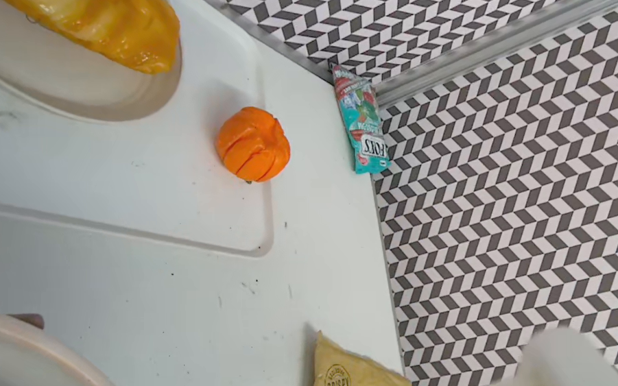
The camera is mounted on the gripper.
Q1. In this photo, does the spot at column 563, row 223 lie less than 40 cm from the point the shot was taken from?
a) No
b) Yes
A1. a) No

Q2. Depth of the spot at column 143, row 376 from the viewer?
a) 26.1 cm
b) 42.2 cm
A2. b) 42.2 cm

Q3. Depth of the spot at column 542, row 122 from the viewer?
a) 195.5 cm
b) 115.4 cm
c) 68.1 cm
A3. c) 68.1 cm

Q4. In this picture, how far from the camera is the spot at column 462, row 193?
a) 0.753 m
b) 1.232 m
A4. a) 0.753 m

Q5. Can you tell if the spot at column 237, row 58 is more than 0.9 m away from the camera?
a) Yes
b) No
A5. b) No

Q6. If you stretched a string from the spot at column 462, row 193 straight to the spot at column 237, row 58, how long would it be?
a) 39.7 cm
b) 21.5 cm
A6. a) 39.7 cm

